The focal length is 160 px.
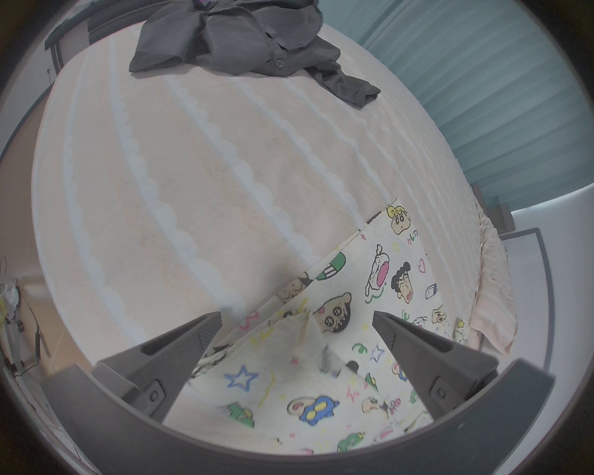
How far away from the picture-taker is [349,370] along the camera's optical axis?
0.439 ft

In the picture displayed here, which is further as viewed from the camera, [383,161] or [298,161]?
[383,161]

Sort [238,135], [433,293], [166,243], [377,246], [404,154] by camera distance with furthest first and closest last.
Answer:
1. [404,154]
2. [433,293]
3. [377,246]
4. [238,135]
5. [166,243]

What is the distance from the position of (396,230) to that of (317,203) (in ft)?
0.392

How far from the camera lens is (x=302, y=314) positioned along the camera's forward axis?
0.414ft

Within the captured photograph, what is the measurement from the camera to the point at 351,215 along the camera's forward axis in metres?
0.173

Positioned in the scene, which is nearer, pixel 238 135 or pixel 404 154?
pixel 238 135

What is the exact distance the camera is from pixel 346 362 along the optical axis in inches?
5.32

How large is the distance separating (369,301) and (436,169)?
476 millimetres

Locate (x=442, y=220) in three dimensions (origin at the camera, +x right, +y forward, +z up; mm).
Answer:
(343, 293, 40)

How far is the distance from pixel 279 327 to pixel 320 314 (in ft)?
0.127

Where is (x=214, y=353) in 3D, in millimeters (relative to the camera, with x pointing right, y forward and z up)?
(-61, 97, -88)

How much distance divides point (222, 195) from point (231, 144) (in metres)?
0.056

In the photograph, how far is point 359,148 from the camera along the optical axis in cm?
20.5

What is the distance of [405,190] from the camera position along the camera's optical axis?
235mm

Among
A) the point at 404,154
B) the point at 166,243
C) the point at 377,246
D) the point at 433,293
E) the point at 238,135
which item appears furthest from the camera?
the point at 404,154

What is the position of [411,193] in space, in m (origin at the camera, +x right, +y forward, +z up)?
(0.207, 0.243, 0.079)

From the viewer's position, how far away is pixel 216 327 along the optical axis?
87 mm

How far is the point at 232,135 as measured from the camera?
138mm

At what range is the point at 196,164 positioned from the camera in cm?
12.0

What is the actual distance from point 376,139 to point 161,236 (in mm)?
325

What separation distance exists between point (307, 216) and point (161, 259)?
131mm

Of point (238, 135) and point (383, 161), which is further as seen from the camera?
point (383, 161)
